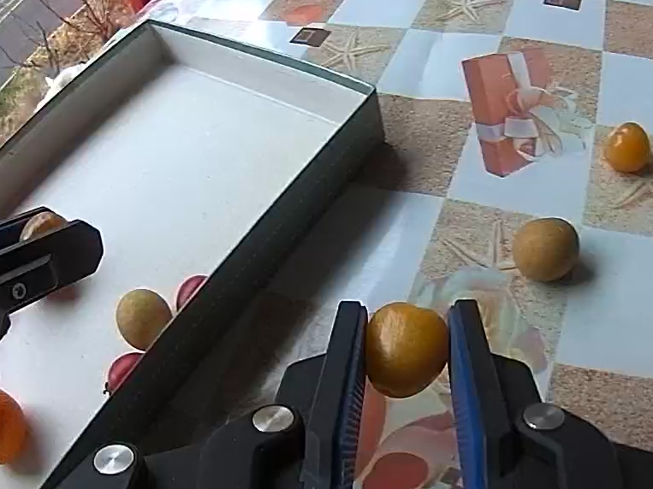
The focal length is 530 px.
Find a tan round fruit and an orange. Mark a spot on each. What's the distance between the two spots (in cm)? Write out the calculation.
Tan round fruit: at (543, 244), depth ≈ 19.7 cm
Orange: at (628, 144), depth ≈ 22.8 cm
Difference in the image plane ≈ 6.6 cm
Depth difference = 22.8 − 19.7 = 3.1 cm
Distance = √(difference in the image plane² + depth difference²) = √(6.6² + 3.1²) = 7.3 cm
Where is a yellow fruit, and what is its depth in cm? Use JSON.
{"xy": [405, 337], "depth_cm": 10.9}
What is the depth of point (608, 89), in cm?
27.8
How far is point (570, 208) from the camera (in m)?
0.232
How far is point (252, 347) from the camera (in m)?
0.208
